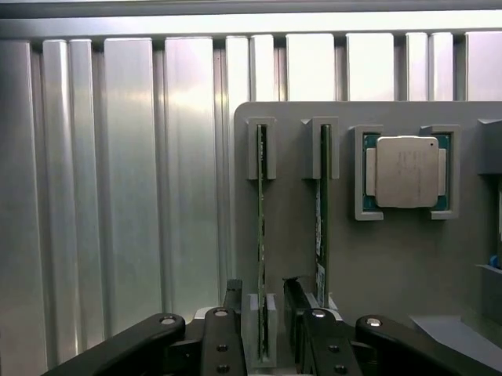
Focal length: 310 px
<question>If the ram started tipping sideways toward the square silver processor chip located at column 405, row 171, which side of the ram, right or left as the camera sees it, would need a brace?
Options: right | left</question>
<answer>right</answer>
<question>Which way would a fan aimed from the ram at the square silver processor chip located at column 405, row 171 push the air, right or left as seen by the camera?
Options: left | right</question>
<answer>right</answer>
